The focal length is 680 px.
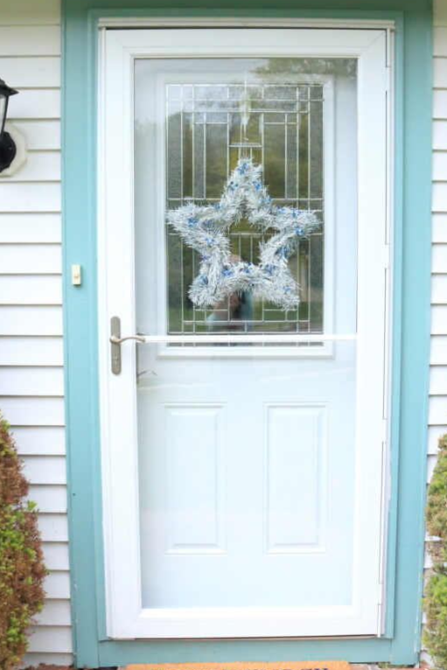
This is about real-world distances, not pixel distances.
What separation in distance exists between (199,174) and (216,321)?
1.78 feet

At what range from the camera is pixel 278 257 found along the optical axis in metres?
2.52

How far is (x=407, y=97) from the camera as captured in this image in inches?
95.6

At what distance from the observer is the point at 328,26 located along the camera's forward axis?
7.90ft

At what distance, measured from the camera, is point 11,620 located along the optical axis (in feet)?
7.13

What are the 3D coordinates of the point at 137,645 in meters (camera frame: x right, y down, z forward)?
(-0.32, 1.18, 2.59)

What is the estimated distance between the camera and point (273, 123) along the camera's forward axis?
250cm

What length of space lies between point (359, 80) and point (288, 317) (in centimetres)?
88

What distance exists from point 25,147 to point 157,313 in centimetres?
75

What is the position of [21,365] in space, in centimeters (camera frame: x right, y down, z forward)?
(-74, 11, 253)

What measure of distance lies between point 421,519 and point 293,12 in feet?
6.19

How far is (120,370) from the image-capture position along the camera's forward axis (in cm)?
249

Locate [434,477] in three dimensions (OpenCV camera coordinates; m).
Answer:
(0.72, 0.49, 2.32)

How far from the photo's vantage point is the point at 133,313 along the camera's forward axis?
8.16 ft

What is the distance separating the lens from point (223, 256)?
252cm

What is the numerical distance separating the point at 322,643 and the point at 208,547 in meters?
0.56

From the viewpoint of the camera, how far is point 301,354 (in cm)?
255

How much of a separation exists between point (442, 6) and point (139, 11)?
3.51 feet
